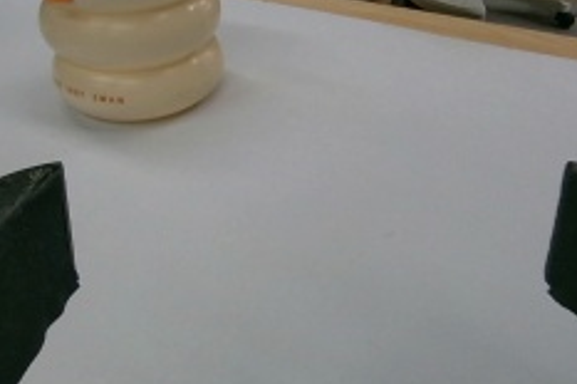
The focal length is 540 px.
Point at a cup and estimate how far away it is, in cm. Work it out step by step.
Pixel: (127, 13)
Opposite edges: (39, 20), (220, 9)
Span in the image = sqrt((220 - 39)^2 + (20 - 9)^2) = 181 px
Physical span ≈ 9.6 cm
Distance = focal length * physical span / span in the image = 540 * 9.6 / 181 = 28.6 cm
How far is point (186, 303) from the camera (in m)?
0.20
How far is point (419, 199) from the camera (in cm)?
24.8
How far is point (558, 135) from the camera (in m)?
0.29
